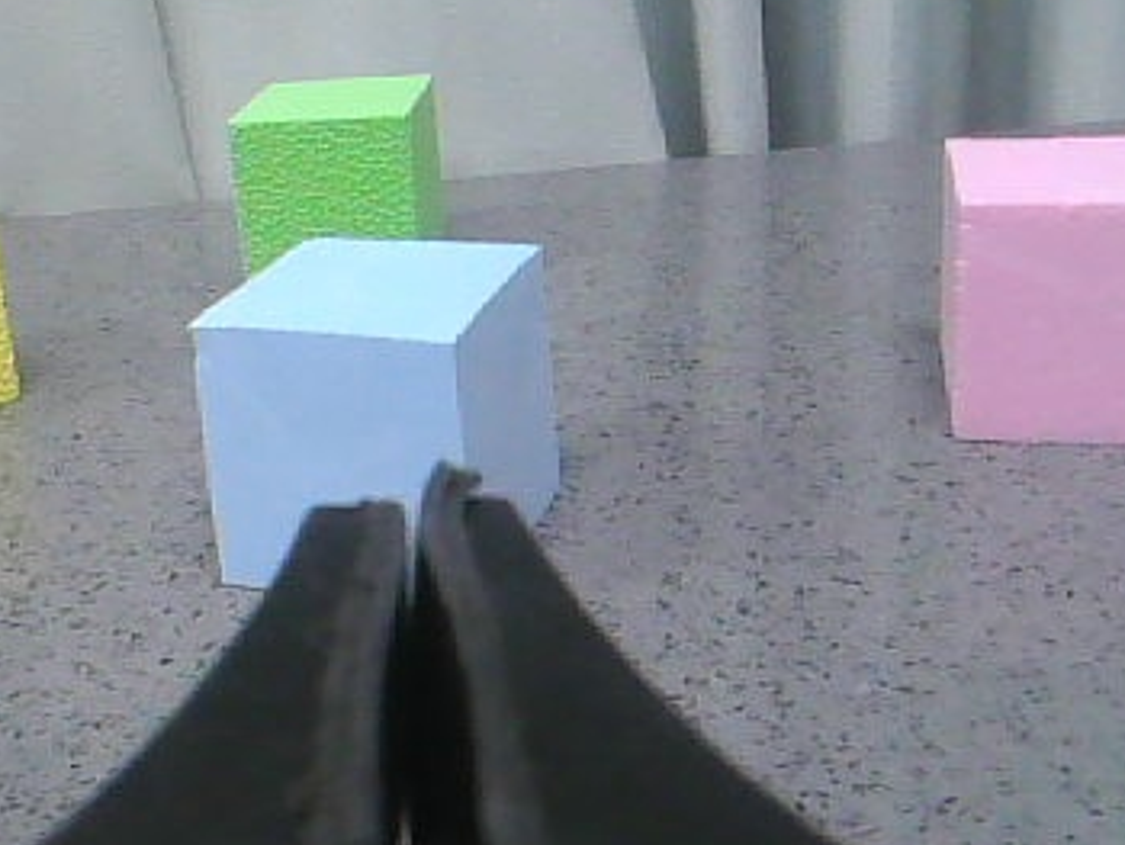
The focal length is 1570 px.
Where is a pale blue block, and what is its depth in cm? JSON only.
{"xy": [374, 358], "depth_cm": 31.3}
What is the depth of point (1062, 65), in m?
0.66
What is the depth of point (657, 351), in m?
0.45
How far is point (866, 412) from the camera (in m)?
0.40
